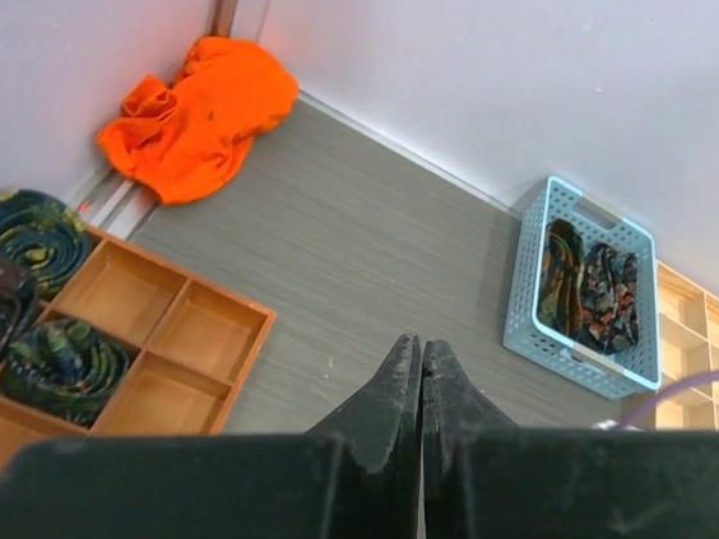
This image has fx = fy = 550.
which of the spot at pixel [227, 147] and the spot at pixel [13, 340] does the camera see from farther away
As for the spot at pixel [227, 147] and the spot at pixel [13, 340], the farther away is the spot at pixel [227, 147].
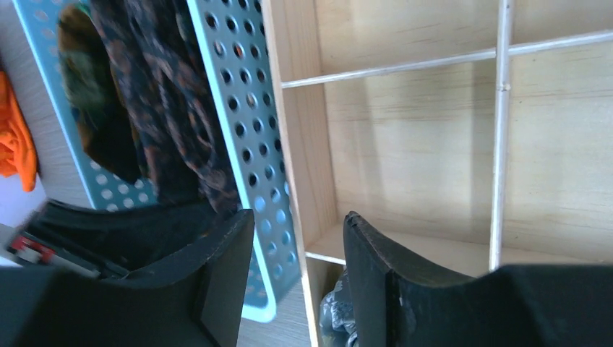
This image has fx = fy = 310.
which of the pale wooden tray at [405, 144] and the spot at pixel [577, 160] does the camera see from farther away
As for the pale wooden tray at [405, 144] and the spot at pixel [577, 160], the farther away is the pale wooden tray at [405, 144].
